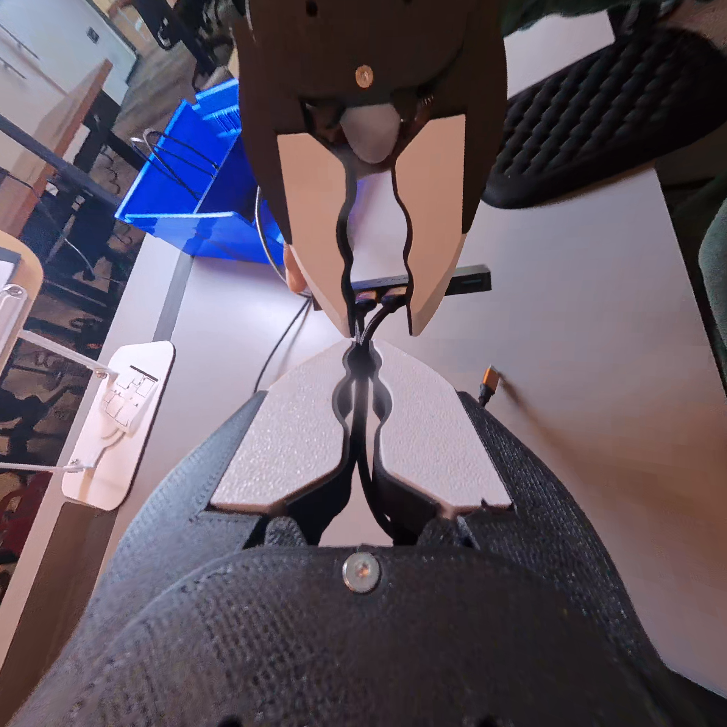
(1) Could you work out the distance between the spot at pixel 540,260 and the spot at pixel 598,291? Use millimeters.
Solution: roughly 49 millimeters
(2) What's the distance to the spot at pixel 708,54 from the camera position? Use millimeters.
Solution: 227 millimeters or so.
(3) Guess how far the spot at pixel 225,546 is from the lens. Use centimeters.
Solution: 5.6 centimeters or so.
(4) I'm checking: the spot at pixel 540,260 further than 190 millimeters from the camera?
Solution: Yes
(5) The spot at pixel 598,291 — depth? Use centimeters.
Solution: It's roughly 22.4 centimeters from the lens.
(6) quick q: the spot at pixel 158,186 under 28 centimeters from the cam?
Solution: No
